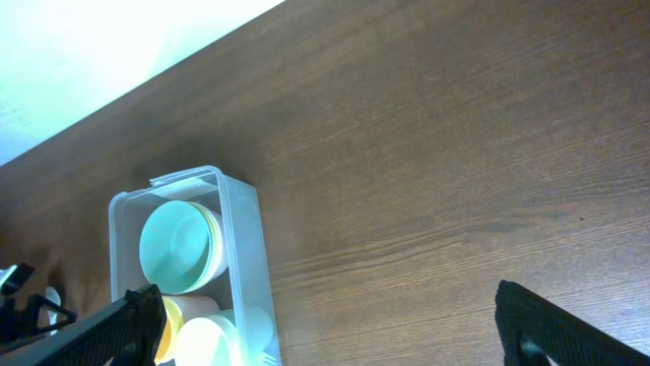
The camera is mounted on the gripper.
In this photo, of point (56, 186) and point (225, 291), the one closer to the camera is point (225, 291).
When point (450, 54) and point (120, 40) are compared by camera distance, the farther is point (120, 40).
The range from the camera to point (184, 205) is 44 cm.
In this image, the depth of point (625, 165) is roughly 33 cm.
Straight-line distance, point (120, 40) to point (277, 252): 41 cm.
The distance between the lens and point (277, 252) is 45 cm.
